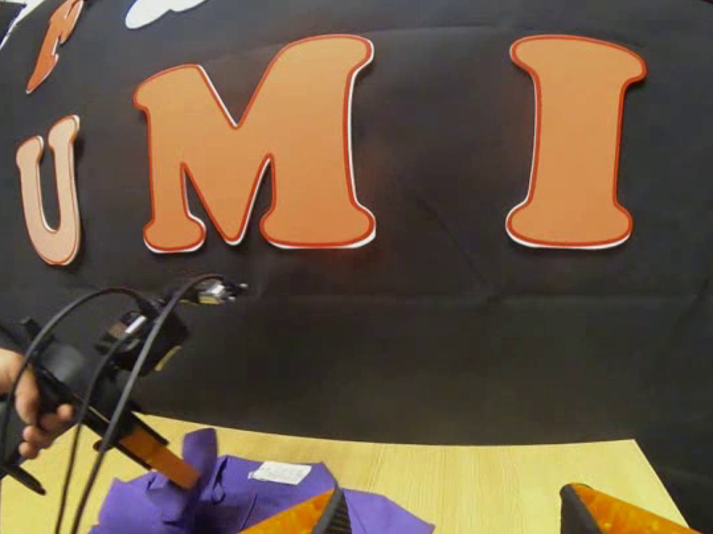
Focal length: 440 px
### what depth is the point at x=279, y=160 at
50.3 cm

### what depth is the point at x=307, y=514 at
11.9 cm

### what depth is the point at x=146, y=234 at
58.9 cm

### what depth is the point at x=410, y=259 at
51.7 cm

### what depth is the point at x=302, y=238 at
53.1 cm

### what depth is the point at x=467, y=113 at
44.4 cm

